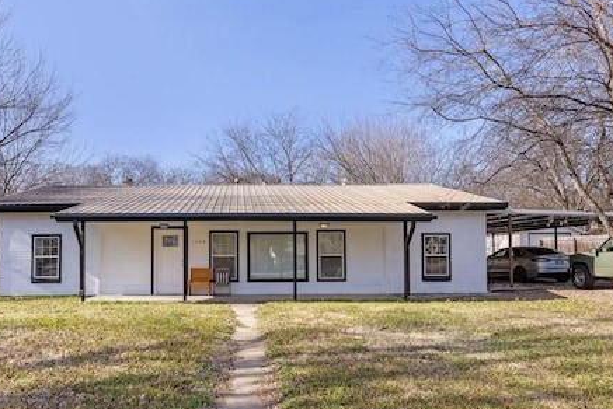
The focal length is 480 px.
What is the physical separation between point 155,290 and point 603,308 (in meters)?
10.5

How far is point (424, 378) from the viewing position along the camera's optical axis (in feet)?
16.8

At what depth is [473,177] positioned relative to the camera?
1208cm

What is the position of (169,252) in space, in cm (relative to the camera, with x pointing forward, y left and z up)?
(1296, 387, -136)

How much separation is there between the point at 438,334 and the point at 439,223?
275 inches

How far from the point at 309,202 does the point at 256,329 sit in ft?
19.6

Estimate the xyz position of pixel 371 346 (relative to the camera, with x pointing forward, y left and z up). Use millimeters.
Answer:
(6610, -876, -1976)

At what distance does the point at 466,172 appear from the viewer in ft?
38.7

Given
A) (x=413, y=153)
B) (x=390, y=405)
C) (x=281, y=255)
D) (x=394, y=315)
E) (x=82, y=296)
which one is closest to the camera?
(x=390, y=405)

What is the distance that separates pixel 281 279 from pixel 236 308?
3.01 m

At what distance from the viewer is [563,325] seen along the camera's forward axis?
8.49 m

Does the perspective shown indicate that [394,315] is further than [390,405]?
Yes

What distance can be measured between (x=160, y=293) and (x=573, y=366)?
392 inches

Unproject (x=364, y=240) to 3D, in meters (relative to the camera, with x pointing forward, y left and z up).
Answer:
(13.78, -1.59, -1.04)

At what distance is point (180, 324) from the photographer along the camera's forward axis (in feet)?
26.3

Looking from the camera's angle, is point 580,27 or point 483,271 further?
point 483,271

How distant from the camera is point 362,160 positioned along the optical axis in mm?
31098

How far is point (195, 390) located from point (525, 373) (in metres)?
3.64

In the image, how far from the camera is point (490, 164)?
11.5m

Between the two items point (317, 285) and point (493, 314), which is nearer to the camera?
point (493, 314)

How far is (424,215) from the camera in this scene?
11881mm

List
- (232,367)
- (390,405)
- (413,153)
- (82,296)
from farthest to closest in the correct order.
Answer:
(413,153) > (82,296) > (232,367) > (390,405)

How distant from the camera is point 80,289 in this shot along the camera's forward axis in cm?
1156
